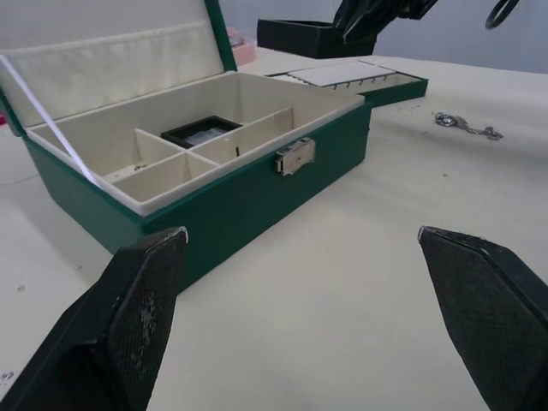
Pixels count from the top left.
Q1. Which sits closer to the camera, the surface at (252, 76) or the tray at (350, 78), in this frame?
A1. The surface at (252, 76)

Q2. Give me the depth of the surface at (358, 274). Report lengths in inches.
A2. 7.8 inches

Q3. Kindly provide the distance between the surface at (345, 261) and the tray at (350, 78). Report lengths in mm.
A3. 371 millimeters

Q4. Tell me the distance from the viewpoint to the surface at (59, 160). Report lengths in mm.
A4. 210 millimeters

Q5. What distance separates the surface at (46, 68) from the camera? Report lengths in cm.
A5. 27.5 centimeters

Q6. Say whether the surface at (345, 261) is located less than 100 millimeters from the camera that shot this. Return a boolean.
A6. False

